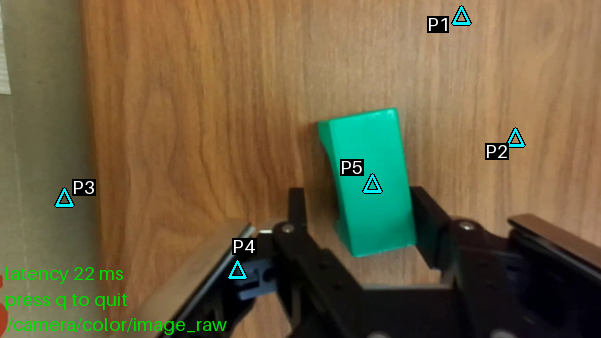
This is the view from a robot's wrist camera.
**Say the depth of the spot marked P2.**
The camera is 7.4 in from the spot marked P2.

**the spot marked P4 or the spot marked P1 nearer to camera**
The spot marked P4, it seems.

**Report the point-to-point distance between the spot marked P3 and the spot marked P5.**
Just about 6.5 in.

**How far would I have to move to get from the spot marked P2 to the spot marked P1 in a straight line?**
Roughly 2.8 in.

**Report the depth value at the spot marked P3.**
7.5 in.

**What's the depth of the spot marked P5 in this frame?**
It's 6.2 in away.

